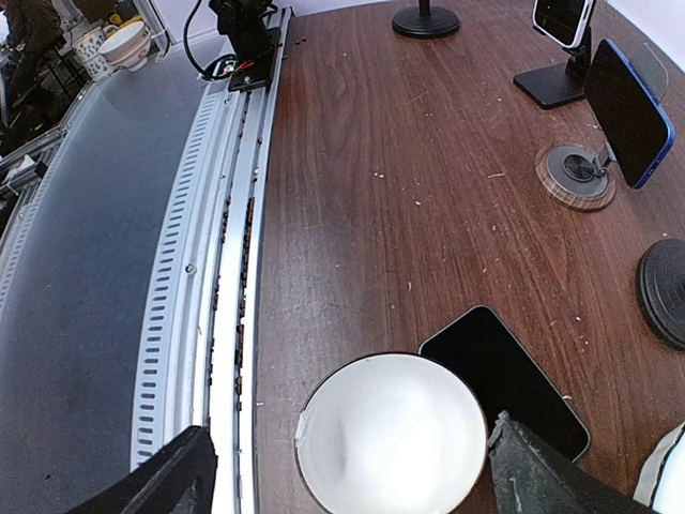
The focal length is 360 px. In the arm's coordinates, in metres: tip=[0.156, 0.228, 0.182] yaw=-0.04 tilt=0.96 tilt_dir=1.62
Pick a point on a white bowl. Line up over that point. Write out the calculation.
White bowl: at (391, 438)
Going straight down, the gripper lands at: (380, 450)
Gap right in the picture ≈ 0.007 m
Gap up in the picture ≈ 0.007 m
Picture right, in the arm's axes = (cos(yaw), sin(yaw)) = (cos(-0.04), sin(-0.04)) = (0.999, -0.040)
Picture up, in the arm's axes = (-sin(yaw), cos(yaw)) = (0.040, 0.999)
Move = gap right × picture right + gap up × picture up = 0.007 × (0.999, -0.040) + 0.007 × (0.040, 0.999) = (0.007, 0.007) m
Goal = tip + move = (0.156, 0.228) + (0.007, 0.007) = (0.163, 0.235) m
Length of the move = √(0.007² + 0.007²) = 0.010 m
Lined up already (within 0.02 m)? 0.010 < 0.02, so yes
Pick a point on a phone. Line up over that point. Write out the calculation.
Phone: at (476, 347)
Going straight down, the gripper lands at: (380, 450)
Gap right in the picture ≈ 0.073 m
Gap up in the picture ≈ 0.072 m
Picture right, in the arm's axes = (cos(yaw), sin(yaw)) = (cos(-0.04), sin(-0.04)) = (0.999, -0.040)
Picture up, in the arm's axes = (-sin(yaw), cos(yaw)) = (0.040, 0.999)
Move = gap right × picture right + gap up × picture up = 0.073 × (0.999, -0.040) + 0.072 × (0.040, 0.999) = (0.076, 0.069) m
Goal = tip + move = (0.156, 0.228) + (0.076, 0.069) = (0.232, 0.297) m
Length of the move = √(0.076² + 0.069²) = 0.103 m
Lined up already (within 0.02 m)? 0.103 ≥ 0.02, so no
